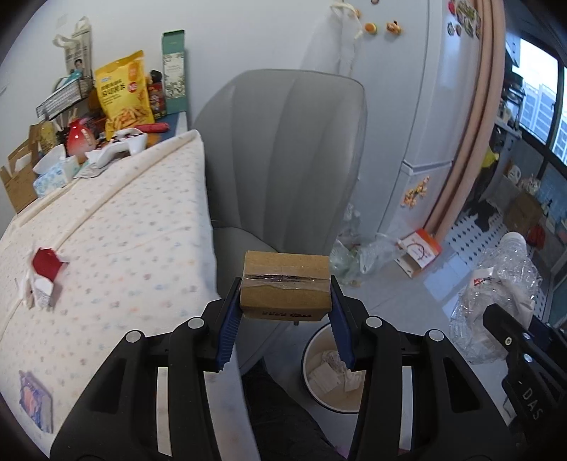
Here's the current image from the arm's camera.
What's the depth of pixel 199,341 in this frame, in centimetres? ~6.9cm
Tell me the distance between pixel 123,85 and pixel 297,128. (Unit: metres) ~0.603m
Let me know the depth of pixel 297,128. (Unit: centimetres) ~43.6cm
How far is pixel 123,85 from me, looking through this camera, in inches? ~17.7in
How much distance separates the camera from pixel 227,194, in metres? ~0.615m
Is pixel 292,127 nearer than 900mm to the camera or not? yes
